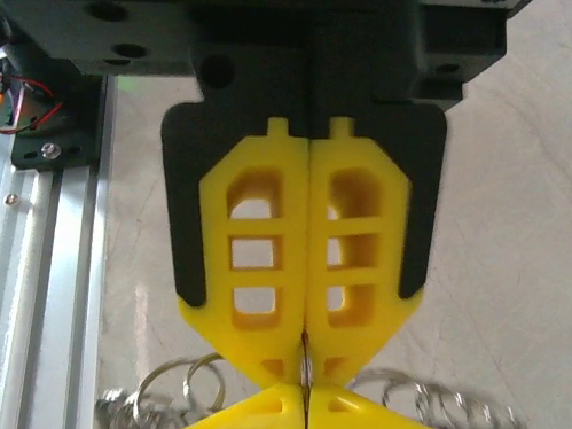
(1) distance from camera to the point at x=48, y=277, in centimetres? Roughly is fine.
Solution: 33 centimetres
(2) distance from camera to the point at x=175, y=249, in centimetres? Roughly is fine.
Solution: 8 centimetres
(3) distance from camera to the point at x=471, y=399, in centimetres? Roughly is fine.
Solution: 27 centimetres
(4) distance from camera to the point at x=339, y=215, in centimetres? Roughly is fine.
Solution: 9 centimetres
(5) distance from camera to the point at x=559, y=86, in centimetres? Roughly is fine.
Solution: 39 centimetres
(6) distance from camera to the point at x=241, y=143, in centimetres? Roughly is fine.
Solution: 8 centimetres
